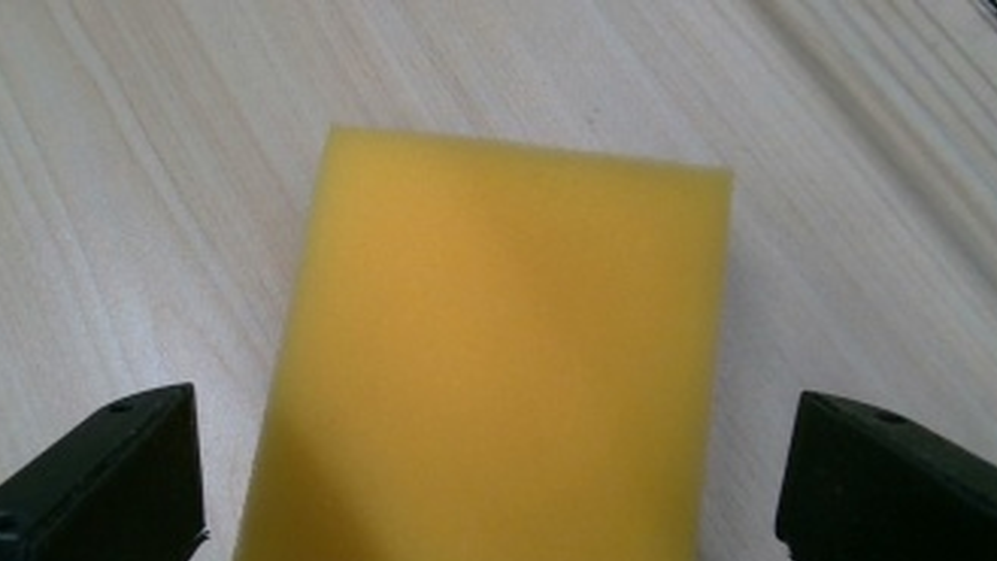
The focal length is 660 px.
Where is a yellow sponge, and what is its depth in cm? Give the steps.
Pixel: (495, 456)
Opposite edges: (267, 425), (701, 467)
Apparent size = sqrt((701 - 267)^2 + (467 - 425)^2) = 436 px
Actual size ≈ 7.0 cm
Depth = focal length * actual size / apparent size = 660 * 7.0 / 436 = 10.6 cm
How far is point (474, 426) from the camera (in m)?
0.107
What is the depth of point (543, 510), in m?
0.103
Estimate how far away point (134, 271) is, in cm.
15.0
